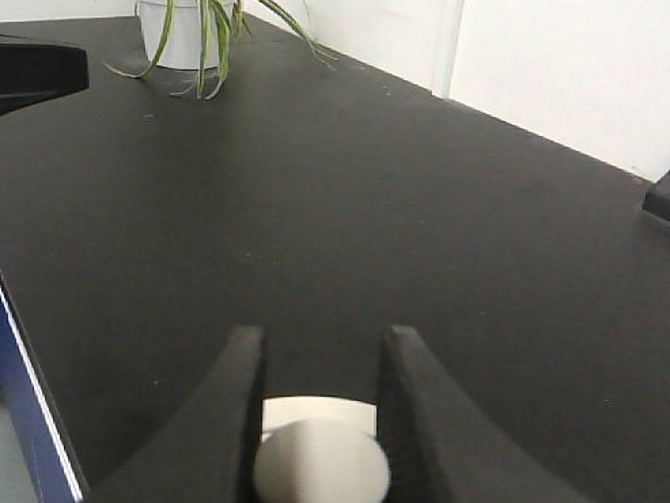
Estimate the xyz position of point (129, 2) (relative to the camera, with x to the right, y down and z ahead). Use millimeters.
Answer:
(-457, -556, 1457)

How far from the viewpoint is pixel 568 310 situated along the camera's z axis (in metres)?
0.58

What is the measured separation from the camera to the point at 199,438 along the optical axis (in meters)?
0.08

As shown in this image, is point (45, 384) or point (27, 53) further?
point (45, 384)

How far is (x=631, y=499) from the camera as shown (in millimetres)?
411

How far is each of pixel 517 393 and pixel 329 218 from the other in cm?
28.6

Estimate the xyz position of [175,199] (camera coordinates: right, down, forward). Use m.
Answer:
(-0.170, -0.056, 0.711)

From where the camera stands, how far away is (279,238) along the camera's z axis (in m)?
0.65

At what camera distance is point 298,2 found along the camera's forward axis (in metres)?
1.40

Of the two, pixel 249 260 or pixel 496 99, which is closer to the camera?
pixel 249 260

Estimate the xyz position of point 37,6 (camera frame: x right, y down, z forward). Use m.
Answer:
(-0.620, -0.512, 1.362)

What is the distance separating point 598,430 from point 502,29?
690 millimetres

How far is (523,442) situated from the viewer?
0.45m

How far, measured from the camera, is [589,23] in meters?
0.86

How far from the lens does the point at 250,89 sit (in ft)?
3.49

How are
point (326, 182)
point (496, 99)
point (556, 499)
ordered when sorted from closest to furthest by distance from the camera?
1. point (556, 499)
2. point (326, 182)
3. point (496, 99)

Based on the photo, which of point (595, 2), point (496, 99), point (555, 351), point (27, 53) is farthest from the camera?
point (496, 99)

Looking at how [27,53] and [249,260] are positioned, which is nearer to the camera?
[27,53]

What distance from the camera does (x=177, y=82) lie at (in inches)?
41.76

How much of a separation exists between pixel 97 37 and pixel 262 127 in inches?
22.43

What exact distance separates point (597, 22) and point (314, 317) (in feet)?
1.91

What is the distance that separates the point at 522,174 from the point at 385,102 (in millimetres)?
301
